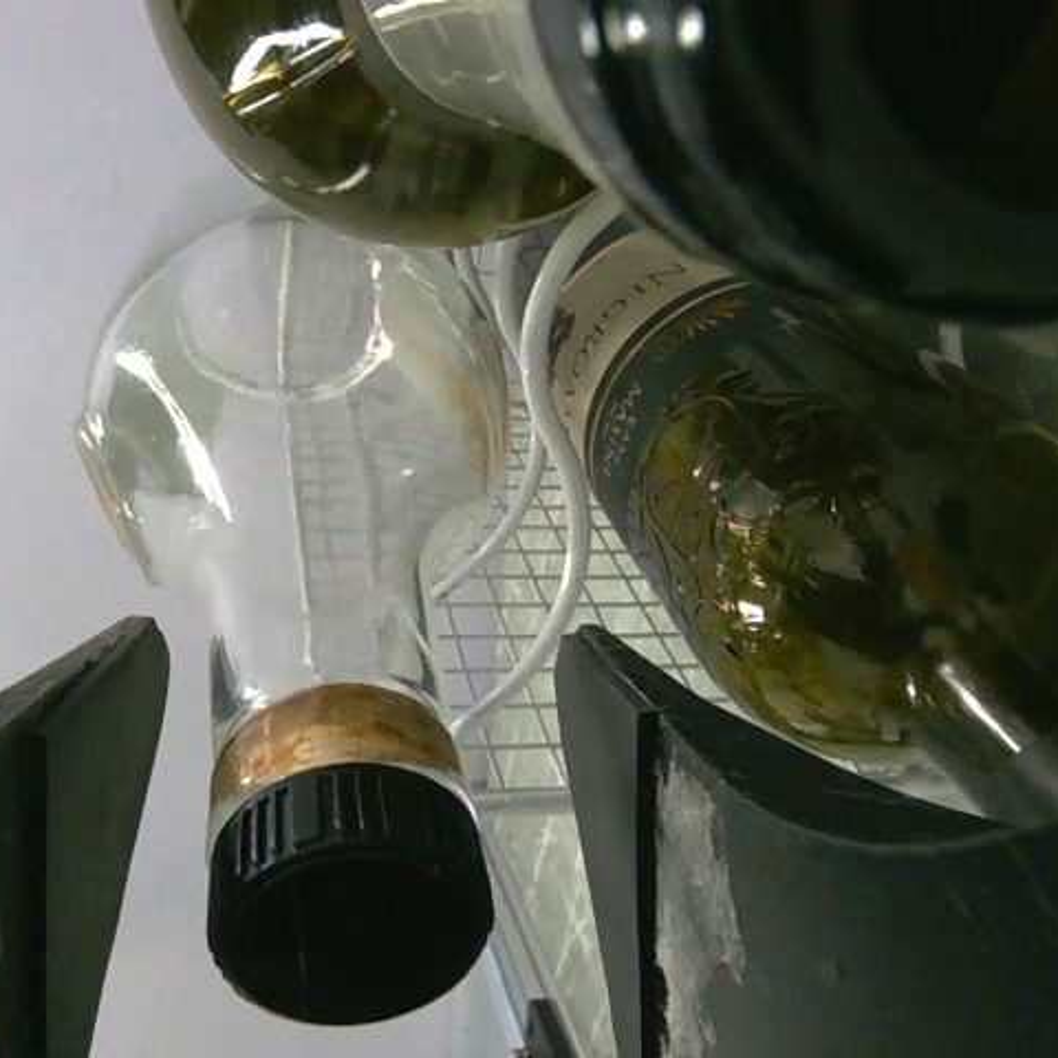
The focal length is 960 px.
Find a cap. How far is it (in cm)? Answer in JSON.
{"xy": [351, 887], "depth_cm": 9.3}
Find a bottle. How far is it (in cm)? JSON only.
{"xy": [294, 430], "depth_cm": 15.9}
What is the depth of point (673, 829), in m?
0.087
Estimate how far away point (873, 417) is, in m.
0.167
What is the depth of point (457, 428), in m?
0.171
